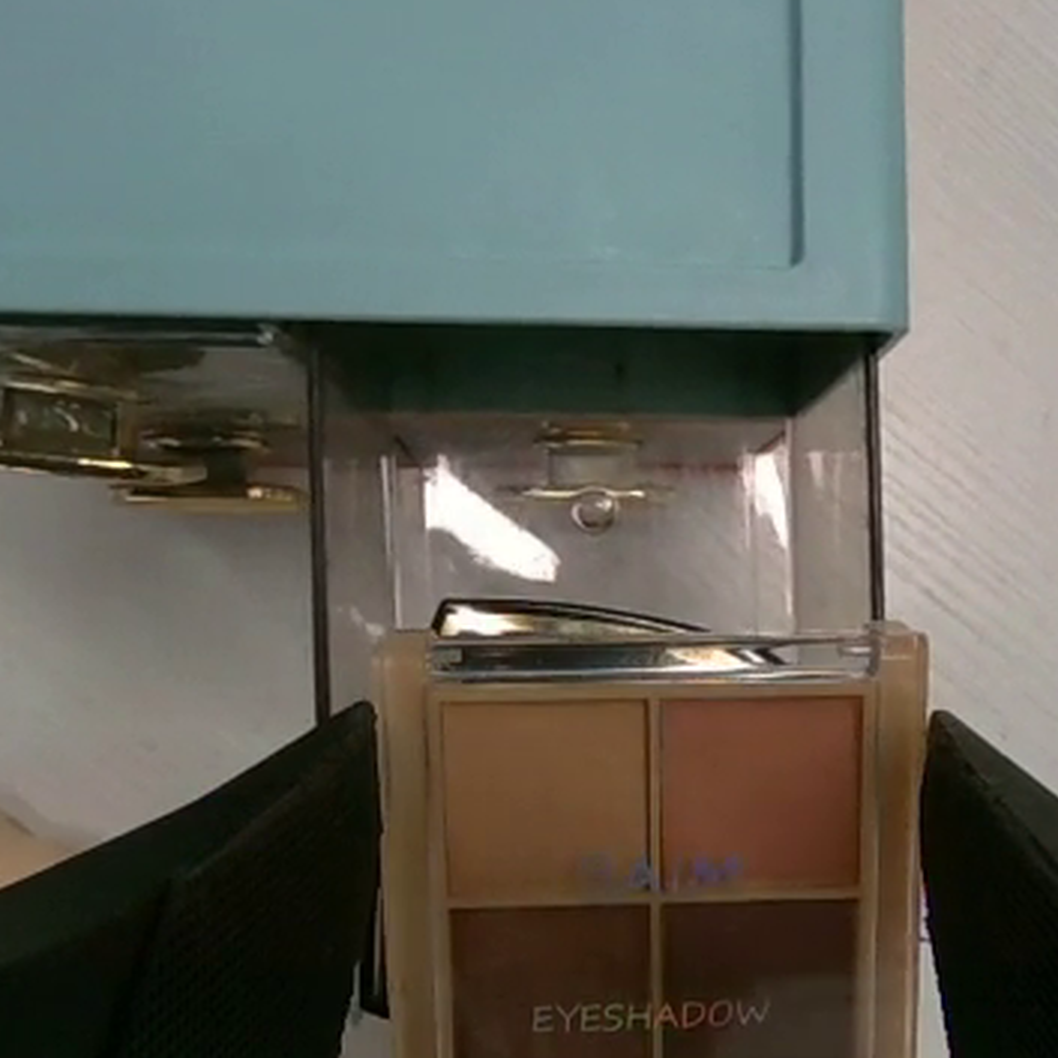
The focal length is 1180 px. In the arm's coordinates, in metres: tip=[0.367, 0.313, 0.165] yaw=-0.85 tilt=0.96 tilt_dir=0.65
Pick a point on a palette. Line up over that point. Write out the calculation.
Palette: at (651, 903)
Where the gripper would land: (652, 735)
Error right in the picture ≈ -0.001 m
Error up in the picture ≈ -0.021 m
Picture right, in the arm's axes = (cos(yaw), sin(yaw)) = (cos(-0.85), sin(-0.85)) = (0.660, -0.751)
Picture up, in the arm's axes = (-sin(yaw), cos(yaw)) = (0.751, 0.660)
Move = error right × picture right + error up × picture up = -0.001 × (0.660, -0.751) + (-0.021) × (0.751, 0.660) = (-0.016, -0.013) m
Target = tip + move = (0.367, 0.313) + (-0.016, -0.013) = (0.351, 0.300) m
Length of the move = √((-0.016)² + (-0.013)²) = 0.021 m
Already lined up (within 0.02 m)? 0.021 ≥ 0.02, so no
